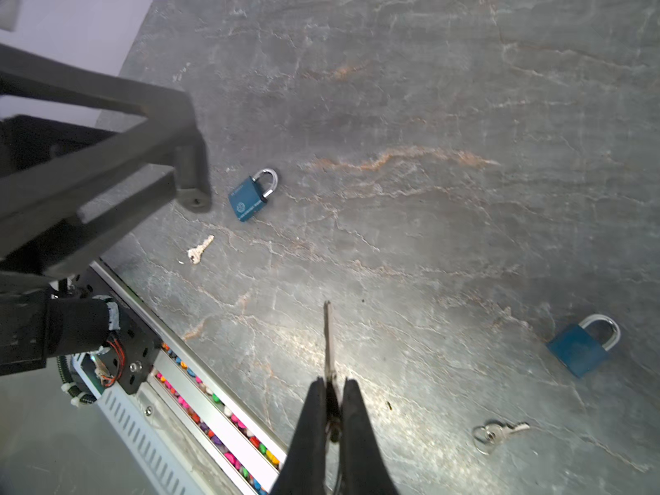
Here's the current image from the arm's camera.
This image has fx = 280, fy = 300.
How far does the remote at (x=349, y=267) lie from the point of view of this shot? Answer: No remote in this image.
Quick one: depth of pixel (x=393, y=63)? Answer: 0.281 meters.
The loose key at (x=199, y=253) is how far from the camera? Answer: 0.341 meters.
